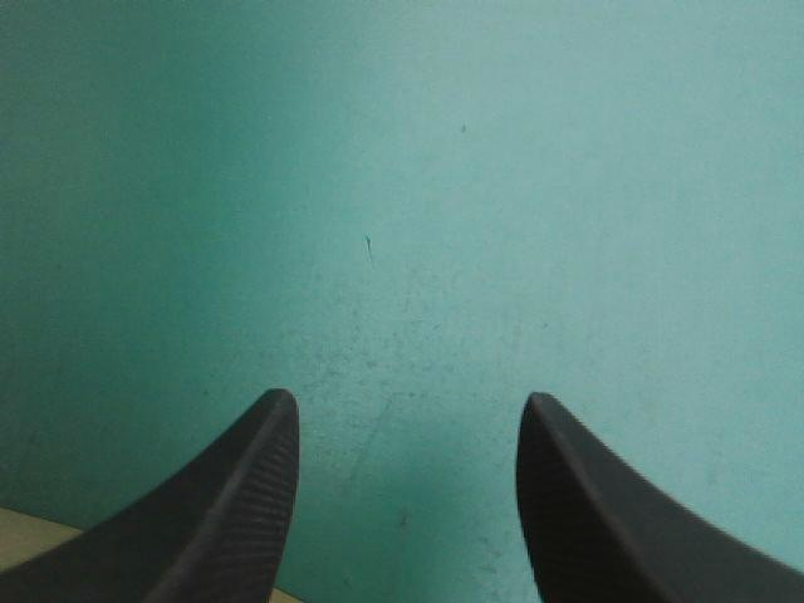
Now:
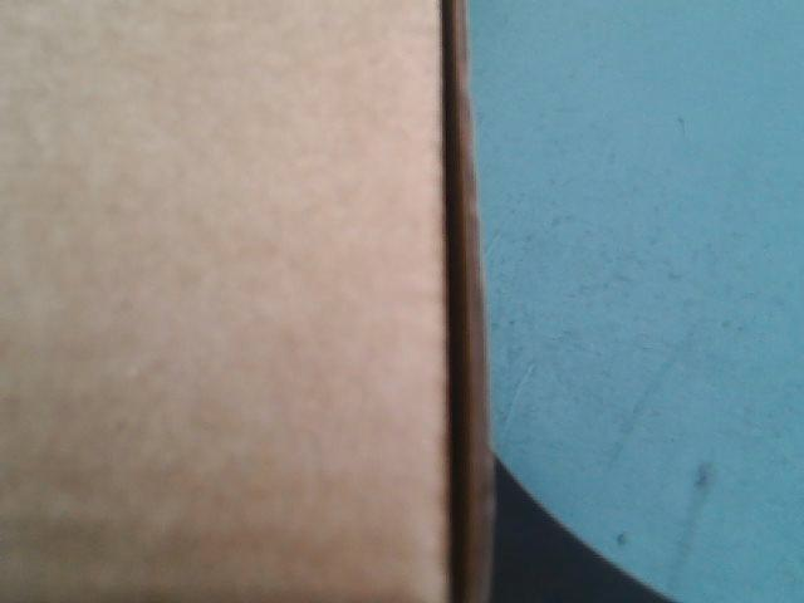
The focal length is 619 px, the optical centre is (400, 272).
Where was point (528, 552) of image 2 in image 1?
on the gripper
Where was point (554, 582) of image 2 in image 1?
on the gripper
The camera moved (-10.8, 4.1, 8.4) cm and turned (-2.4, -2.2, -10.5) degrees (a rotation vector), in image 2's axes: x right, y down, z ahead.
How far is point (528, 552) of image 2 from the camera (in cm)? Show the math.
In image 1: it moves with the camera, so can't triangulate
Depth ≈ 7.0 cm
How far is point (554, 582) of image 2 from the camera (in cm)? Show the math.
In image 1: it moves with the camera, so can't triangulate
Depth ≈ 6.3 cm
